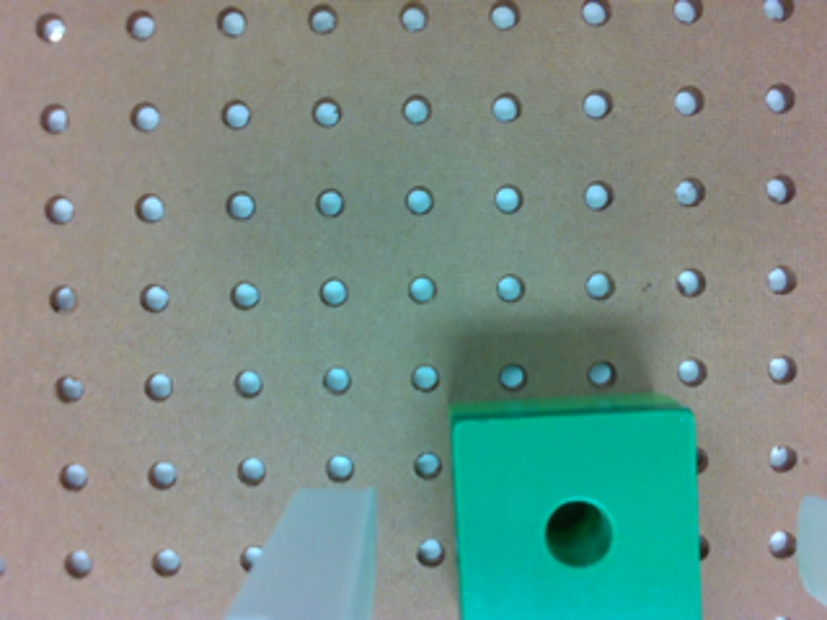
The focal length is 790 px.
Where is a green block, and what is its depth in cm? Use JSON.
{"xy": [575, 489], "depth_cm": 19.6}
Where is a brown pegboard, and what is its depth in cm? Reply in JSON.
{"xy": [368, 65], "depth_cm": 22.2}
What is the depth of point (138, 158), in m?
0.223
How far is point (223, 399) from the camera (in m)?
0.225
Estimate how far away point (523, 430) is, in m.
0.196
